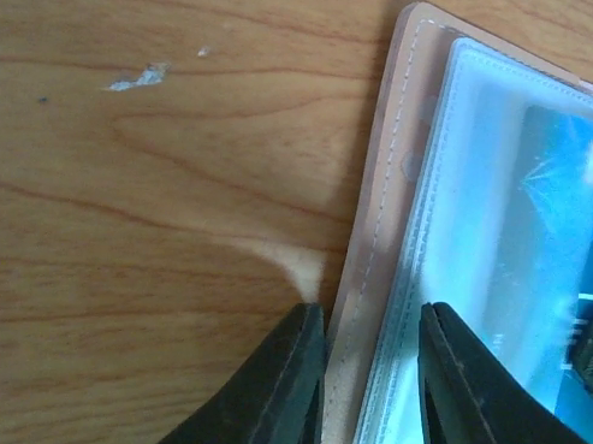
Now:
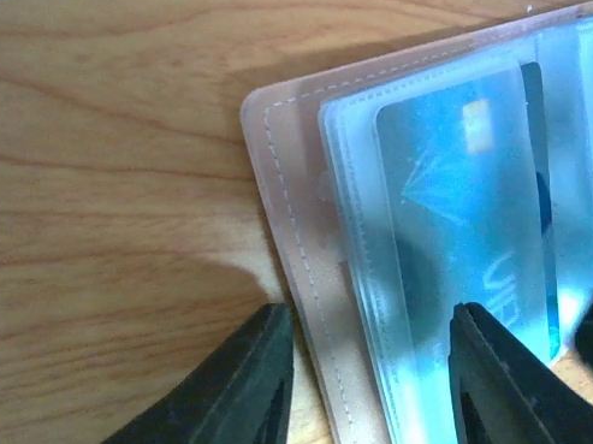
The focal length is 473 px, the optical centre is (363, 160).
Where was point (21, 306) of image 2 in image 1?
[132, 350]
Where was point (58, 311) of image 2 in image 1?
[161, 357]
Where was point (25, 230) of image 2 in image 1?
[146, 283]
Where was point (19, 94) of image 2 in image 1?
[159, 165]
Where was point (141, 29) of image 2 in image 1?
[262, 113]
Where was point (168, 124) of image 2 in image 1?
[274, 197]
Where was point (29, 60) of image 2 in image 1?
[171, 137]
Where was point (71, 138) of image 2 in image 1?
[194, 205]
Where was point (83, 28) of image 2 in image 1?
[217, 110]
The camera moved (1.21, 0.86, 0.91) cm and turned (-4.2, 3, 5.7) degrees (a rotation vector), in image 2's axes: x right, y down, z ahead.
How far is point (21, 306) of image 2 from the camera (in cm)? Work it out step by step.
Same point in image 1: (132, 350)
Lens distortion: small
Without the rotation = (132, 350) rotated by (4.2, -3, -5.7) degrees = (126, 338)
Parallax in x = 126 − 21 = 105 px
Pixels from centre = 126 − 363 = -237 px
Depth = (focal length × move right − pixels from centre × move ahead) ÷ parallax = (473 × 1.21 − (-237) × 0.91) ÷ 105 = (572.33 − (-215.67)) ÷ 105 = 788 ÷ 105 = 7.5 cm
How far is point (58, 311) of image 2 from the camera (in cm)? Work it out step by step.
Same point in image 1: (161, 357)
Lens distortion: small
Without the rotation = (161, 357) rotated by (4.2, -3, -5.7) degrees = (156, 341)
Parallax in x = 156 − 58 = 98 px
Pixels from centre = 156 − 363 = -207 px
Depth = (focal length × move right − pixels from centre × move ahead) ÷ parallax = (473 × 1.21 − (-207) × 0.91) ÷ 98 = (572.33 − (-188.37)) ÷ 98 = 760.7 ÷ 98 = 7.8 cm
